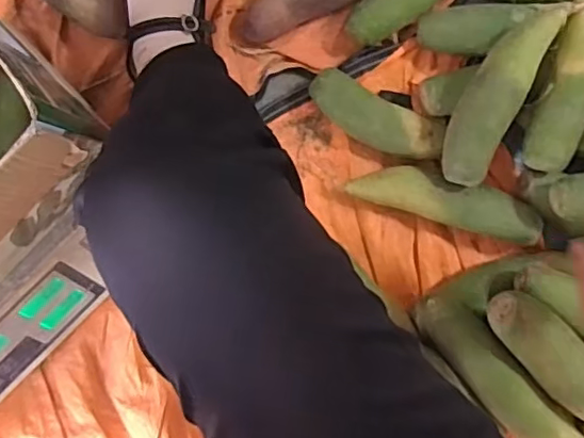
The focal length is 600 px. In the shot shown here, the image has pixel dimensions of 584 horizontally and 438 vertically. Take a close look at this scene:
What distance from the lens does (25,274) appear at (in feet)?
2.015

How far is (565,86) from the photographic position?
0.639m

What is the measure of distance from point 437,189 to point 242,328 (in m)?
0.421

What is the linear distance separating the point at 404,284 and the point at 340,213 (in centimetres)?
11.0

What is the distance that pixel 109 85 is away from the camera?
2.303ft

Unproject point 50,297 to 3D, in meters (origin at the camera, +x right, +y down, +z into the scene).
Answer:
(-0.266, 0.082, 0.658)

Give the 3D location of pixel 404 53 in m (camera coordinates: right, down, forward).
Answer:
(0.133, -0.202, 0.715)

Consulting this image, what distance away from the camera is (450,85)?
666mm

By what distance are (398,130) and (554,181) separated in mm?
171

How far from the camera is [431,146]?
0.689m

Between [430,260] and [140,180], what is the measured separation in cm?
51.7

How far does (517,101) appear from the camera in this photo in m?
0.629

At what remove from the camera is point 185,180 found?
28.4 cm

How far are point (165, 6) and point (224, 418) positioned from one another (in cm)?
43.7

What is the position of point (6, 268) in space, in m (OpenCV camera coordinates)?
(-0.283, 0.045, 0.587)

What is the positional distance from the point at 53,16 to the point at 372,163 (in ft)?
1.400

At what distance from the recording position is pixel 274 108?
2.345 ft

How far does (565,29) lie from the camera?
64.4 cm
